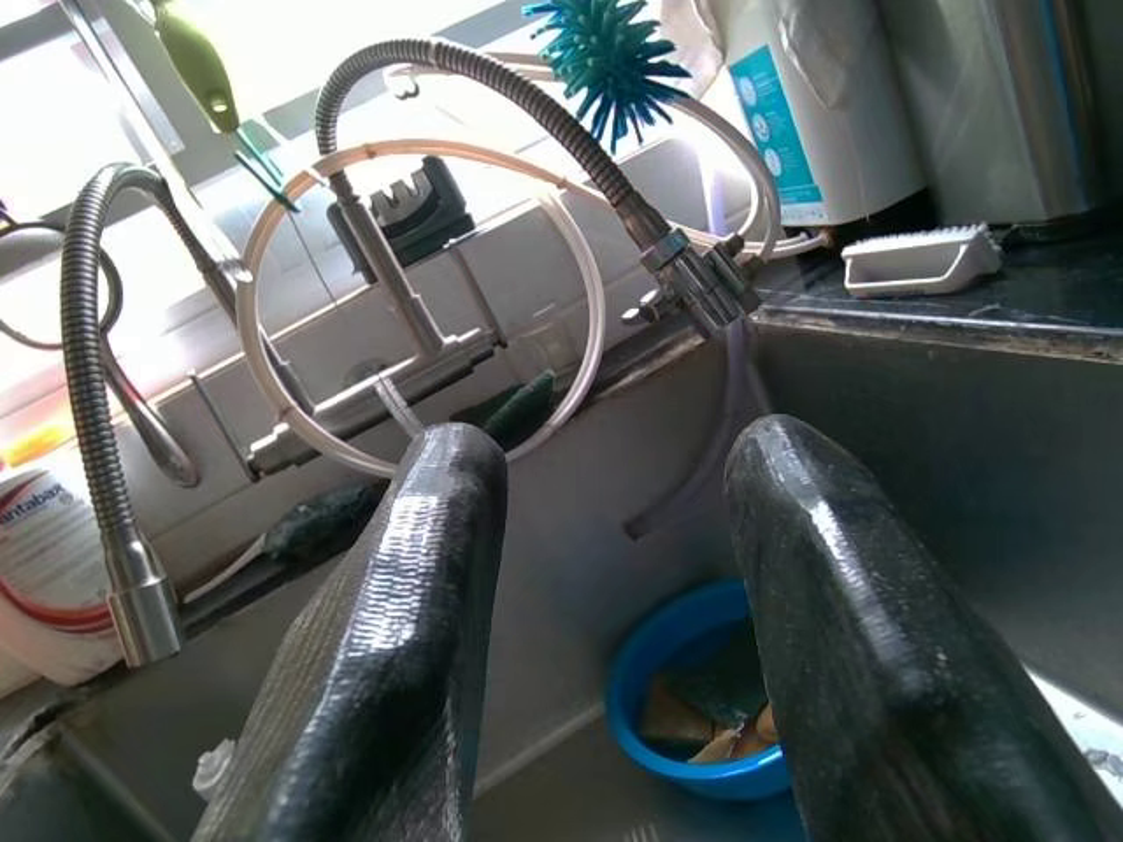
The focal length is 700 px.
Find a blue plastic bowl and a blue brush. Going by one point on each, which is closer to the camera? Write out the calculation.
Blue plastic bowl: at (688, 630), depth ≈ 50.9 cm
Blue brush: at (606, 57), depth ≈ 32.7 cm
Comparison: 32.7 < 50.9
Closer: blue brush
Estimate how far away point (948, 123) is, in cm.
36.3
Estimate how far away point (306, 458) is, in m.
0.455
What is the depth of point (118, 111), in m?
0.432
